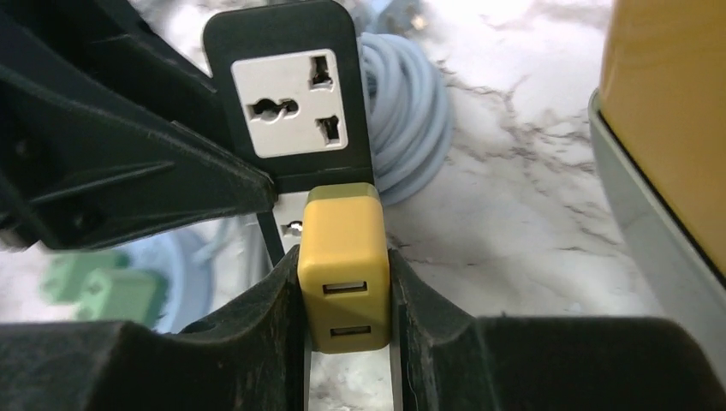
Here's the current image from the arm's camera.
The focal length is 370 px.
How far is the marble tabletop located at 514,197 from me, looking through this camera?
21.1 centimetres.

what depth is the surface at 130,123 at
12.0 centimetres.

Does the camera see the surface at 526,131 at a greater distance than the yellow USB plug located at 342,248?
Yes.

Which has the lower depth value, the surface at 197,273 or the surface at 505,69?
The surface at 505,69.

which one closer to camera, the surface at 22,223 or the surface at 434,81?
The surface at 22,223.

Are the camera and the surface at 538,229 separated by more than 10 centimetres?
Yes.

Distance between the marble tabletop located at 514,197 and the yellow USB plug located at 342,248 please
13.7 centimetres.

